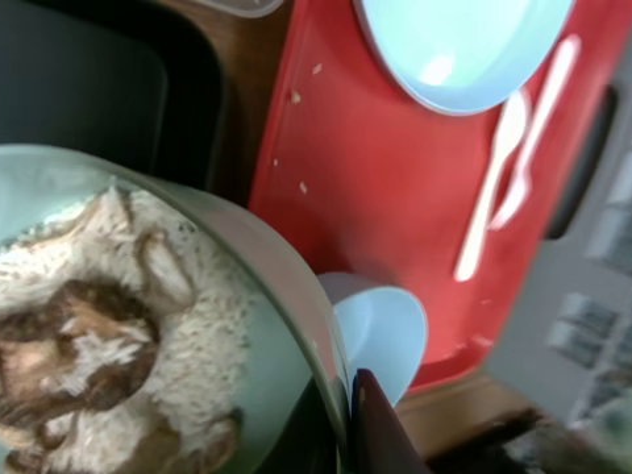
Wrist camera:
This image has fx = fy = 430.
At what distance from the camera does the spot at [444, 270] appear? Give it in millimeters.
343 mm
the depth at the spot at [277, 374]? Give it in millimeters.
119 mm
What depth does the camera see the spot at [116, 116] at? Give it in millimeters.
180 mm
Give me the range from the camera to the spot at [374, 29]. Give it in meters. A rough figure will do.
0.21 m
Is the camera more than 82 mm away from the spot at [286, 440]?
no
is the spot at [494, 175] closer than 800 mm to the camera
yes
